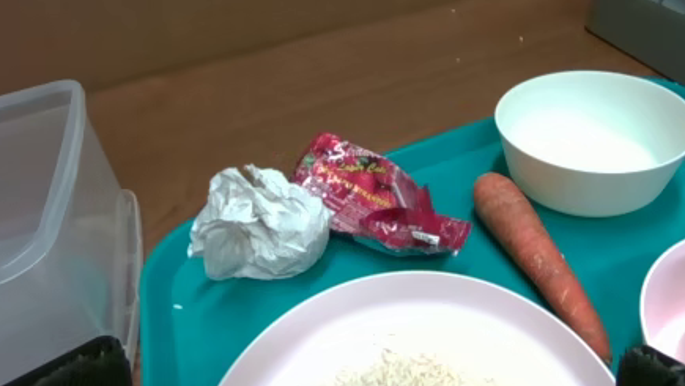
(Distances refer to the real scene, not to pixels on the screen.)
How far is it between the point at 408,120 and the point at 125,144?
0.265 metres

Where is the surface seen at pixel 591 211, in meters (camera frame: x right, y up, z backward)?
(0.149, -0.011, -0.297)

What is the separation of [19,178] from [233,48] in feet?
0.975

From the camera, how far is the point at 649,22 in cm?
42.4

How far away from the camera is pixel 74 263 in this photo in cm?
24.7

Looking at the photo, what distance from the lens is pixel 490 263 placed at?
0.970ft

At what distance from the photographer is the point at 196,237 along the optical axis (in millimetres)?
298

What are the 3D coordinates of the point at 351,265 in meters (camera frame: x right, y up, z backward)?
(0.006, -0.044, -0.315)

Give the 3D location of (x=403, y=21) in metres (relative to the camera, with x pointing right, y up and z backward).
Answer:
(0.074, 0.204, -0.601)

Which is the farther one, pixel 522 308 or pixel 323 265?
pixel 323 265

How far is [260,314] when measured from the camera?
0.983 feet

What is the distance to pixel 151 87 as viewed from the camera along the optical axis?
574 mm

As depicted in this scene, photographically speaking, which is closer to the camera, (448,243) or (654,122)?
(448,243)

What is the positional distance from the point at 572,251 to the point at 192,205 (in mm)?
271

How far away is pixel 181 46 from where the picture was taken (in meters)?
0.588

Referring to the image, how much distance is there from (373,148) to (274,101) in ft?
0.455

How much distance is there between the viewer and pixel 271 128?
464mm

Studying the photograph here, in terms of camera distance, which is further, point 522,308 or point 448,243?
point 448,243

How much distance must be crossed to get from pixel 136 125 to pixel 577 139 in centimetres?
40.2

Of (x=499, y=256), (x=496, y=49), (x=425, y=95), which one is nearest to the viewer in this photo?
(x=499, y=256)

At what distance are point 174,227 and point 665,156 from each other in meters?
0.338

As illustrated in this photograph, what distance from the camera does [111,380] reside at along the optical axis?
9.2 cm

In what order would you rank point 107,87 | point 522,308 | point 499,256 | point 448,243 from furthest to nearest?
point 107,87
point 499,256
point 448,243
point 522,308
